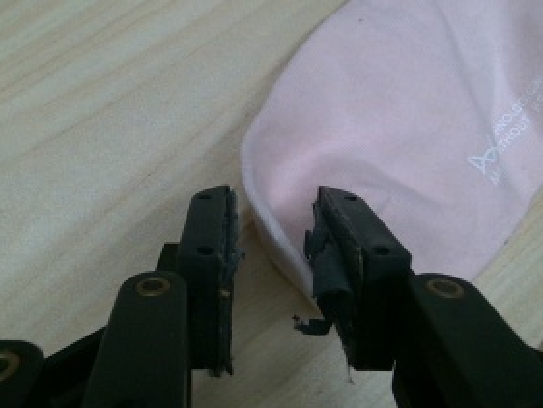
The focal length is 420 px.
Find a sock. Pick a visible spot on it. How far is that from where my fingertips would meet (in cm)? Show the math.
Where the fingertips would meet: pixel (275, 225), depth ≈ 11.2 cm
Sock: pixel (441, 89), depth ≈ 12.9 cm
Ahead = object depth − fingertip depth = 12.9 − 11.2 = 1.7 cm
Right of the fingertips ≈ 5.3 cm
Down from the fingertips ≈ -4.1 cm
Straight-line distance = √(ahead² + right² + down²) = √(1.7² + 5.3² + (-4.1)²) = 6.9 cm
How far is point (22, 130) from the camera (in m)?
0.12
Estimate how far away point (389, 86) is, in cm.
12.7
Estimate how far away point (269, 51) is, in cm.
12.9
